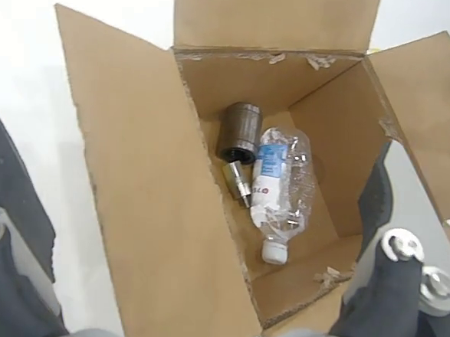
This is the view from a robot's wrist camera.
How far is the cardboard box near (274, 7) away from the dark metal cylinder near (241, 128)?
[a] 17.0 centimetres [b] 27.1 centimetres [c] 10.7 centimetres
a
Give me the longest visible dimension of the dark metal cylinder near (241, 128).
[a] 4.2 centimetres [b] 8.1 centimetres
b
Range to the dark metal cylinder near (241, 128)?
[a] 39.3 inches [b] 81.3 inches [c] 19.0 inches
c
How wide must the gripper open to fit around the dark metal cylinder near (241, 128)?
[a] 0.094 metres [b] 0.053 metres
b
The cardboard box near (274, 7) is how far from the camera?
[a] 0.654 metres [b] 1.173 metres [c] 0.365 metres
c
